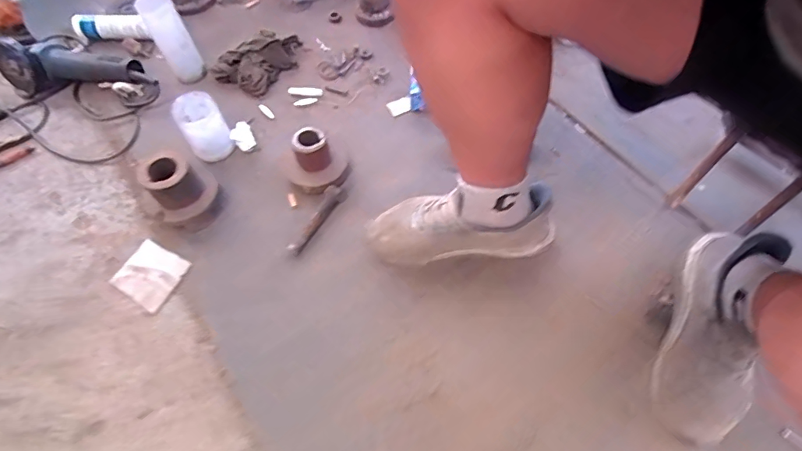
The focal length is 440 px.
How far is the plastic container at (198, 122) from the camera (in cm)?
82.7
